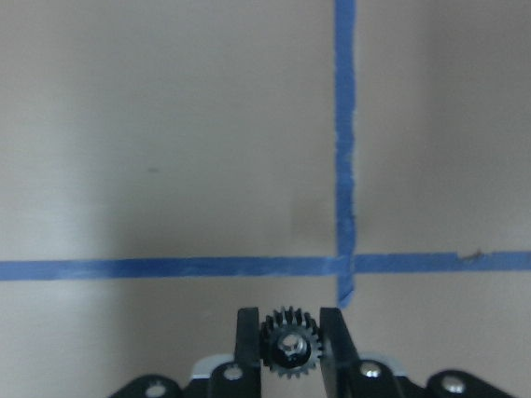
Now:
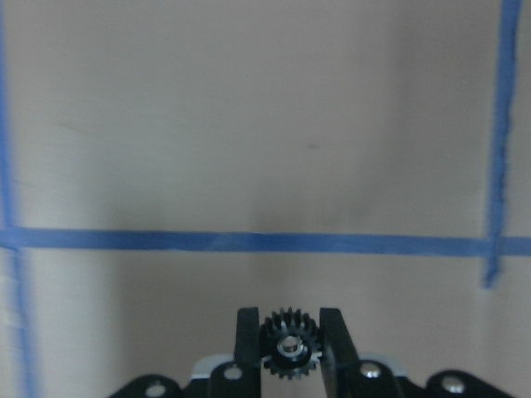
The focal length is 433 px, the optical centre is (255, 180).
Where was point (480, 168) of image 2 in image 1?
[324, 185]
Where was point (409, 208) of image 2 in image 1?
[256, 228]
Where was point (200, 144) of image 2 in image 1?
[42, 174]
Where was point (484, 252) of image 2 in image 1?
[338, 270]
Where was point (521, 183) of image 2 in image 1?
[368, 198]
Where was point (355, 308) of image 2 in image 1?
[211, 331]
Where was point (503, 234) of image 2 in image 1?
[356, 252]
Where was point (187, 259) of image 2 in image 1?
[39, 289]
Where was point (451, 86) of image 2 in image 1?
[287, 104]
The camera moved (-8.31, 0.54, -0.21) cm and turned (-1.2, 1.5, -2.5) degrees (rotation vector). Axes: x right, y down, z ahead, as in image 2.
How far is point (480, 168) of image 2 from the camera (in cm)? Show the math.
Match in image 1: (324, 185)
Lens distortion: small
With the camera's turn undone = (324, 185) rotated by (1.2, -1.5, 2.5) degrees = (312, 179)
Shift in x = 312 - 480 = -168 px
Pixels from centre = 312 - 255 = 57 px
Depth = (focal length * move right - pixels from centre * move ahead) / shift = (433 * (-8.31) - 57 * (-0.21)) / (-168) = (-3598.23 - (-11.97)) / (-168) = -3586.26 / (-168) = 21.3 cm
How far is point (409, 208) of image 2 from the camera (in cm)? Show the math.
Match in image 1: (256, 228)
Lens distortion: small
With the camera's turn undone = (256, 228) rotated by (1.2, -1.5, 2.5) degrees = (243, 219)
Shift in x = 243 - 409 = -166 px
Pixels from centre = 243 - 255 = -12 px
Depth = (focal length * move right - pixels from centre * move ahead) / shift = (433 * (-8.31) - (-12) * (-0.21)) / (-166) = (-3598.23 - 2.52) / (-166) = -3600.75 / (-166) = 21.7 cm
